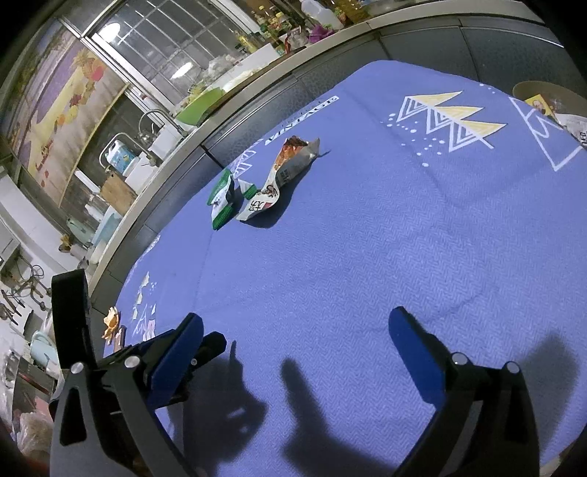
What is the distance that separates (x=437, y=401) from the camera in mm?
53

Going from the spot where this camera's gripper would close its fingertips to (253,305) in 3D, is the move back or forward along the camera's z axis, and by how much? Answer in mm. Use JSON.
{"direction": "forward", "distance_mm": 51}

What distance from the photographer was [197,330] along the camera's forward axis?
0.097 meters

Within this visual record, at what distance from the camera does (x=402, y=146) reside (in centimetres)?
16.9

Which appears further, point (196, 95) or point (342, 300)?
point (196, 95)

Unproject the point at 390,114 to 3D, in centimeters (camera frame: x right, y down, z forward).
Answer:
(11.0, -15.5, 20.6)

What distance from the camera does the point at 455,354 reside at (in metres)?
0.060

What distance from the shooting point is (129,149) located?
3.144ft

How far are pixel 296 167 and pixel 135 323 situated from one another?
0.420m

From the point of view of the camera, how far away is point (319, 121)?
1.020 feet

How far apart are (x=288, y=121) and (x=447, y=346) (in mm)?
465

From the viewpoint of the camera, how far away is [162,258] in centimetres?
43.2

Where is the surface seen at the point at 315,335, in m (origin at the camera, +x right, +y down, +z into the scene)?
(0.013, 0.053, 0.133)

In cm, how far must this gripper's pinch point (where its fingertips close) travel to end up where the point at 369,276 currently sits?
4.9

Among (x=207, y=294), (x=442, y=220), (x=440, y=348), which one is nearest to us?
(x=440, y=348)

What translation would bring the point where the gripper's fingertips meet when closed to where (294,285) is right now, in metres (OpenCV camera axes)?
(-0.002, -0.010, 0.036)

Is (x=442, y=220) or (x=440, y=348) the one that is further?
(x=442, y=220)

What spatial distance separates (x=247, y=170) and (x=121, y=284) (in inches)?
37.64

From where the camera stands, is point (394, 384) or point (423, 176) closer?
point (394, 384)

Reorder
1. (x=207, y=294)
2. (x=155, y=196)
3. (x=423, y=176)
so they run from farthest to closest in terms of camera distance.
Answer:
1. (x=155, y=196)
2. (x=207, y=294)
3. (x=423, y=176)

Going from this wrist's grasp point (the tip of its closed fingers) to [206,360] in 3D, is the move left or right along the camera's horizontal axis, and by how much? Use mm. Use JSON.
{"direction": "left", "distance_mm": 68}

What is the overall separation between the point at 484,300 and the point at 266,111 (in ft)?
2.418

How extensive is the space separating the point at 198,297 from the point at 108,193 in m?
1.369

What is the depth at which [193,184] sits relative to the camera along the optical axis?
697mm

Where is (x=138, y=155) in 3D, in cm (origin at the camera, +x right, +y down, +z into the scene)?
(-91.1, -55.0, 98.7)

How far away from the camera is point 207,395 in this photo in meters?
0.152

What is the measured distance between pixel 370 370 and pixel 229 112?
2.392 feet
